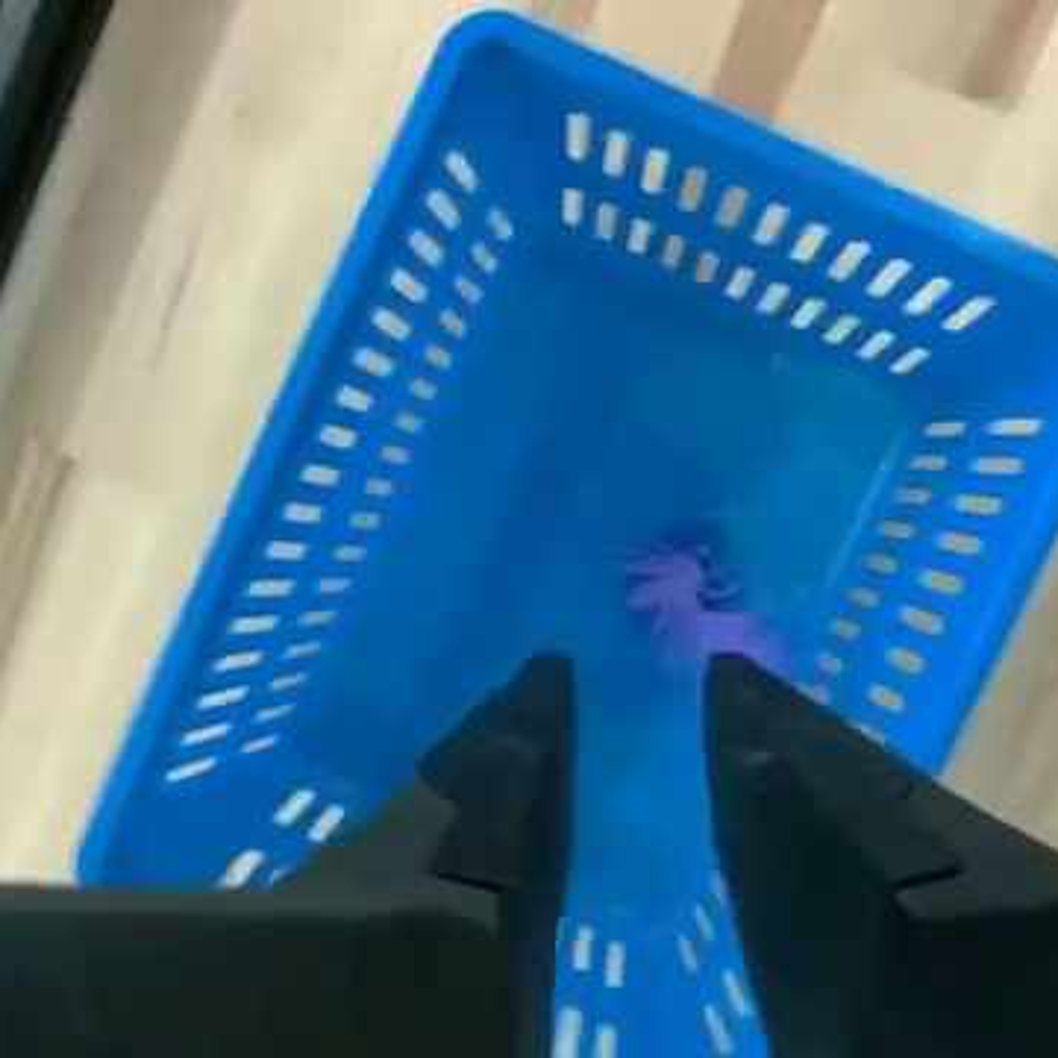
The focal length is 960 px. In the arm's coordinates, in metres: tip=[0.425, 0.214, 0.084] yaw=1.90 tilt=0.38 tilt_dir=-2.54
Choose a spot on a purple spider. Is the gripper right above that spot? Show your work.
Purple spider: at (689, 601)
Where the gripper would land: (658, 638)
Error right in the picture ≈ 0.006 m
Error up in the picture ≈ 0.008 m
Picture right, in the arm's axes = (cos(yaw), sin(yaw)) = (cos(1.90), sin(1.90)) = (-0.323, 0.946)
Picture up, in the arm's axes = (-sin(yaw), cos(yaw)) = (-0.946, -0.323)
Move = error right × picture right + error up × picture up = 0.006 × (-0.323, 0.946) + 0.008 × (-0.946, -0.323) = (-0.010, 0.003) m
Target = tip + move = (0.425, 0.214) + (-0.010, 0.003) = (0.415, 0.217) m
Length of the move = √((-0.010)² + 0.003²) = 0.010 m
Lined up (within 0.02 m)? 0.010 < 0.02, so yes
